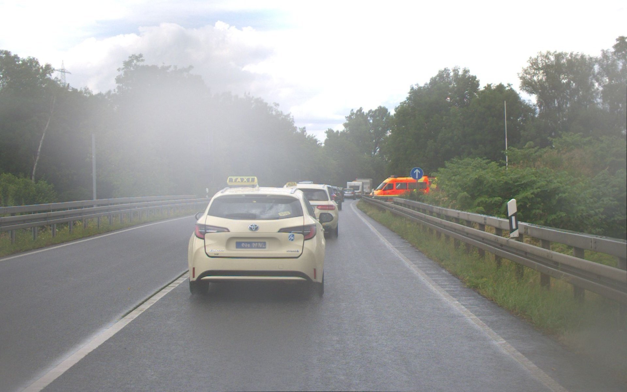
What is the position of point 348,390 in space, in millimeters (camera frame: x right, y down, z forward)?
(269, 1434, 8125)

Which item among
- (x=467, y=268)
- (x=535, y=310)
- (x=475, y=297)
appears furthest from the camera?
(x=467, y=268)

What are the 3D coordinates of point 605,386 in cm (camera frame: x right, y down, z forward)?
(222, 146, 844)

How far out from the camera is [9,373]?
348 inches

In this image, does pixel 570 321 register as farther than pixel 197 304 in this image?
No

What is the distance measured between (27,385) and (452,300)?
300 inches

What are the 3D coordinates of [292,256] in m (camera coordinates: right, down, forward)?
(-0.23, 0.77, 13.53)

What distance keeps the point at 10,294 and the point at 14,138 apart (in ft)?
215

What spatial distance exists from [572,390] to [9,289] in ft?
30.5

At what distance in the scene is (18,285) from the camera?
15867 millimetres

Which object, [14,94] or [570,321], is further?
[14,94]

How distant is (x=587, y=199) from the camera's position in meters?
41.6

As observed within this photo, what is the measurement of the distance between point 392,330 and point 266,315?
1786mm

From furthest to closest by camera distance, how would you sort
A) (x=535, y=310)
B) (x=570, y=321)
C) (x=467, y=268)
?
1. (x=467, y=268)
2. (x=535, y=310)
3. (x=570, y=321)

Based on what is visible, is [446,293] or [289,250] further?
[446,293]

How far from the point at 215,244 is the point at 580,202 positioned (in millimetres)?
29254

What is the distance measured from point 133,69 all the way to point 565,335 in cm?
6698

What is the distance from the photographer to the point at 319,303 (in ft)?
45.0

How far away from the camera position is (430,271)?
64.0ft

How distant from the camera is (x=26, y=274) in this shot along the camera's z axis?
17.8m

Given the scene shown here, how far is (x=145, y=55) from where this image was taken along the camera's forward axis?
75.6m

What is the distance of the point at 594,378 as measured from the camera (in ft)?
29.2

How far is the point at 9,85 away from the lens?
79.7 metres
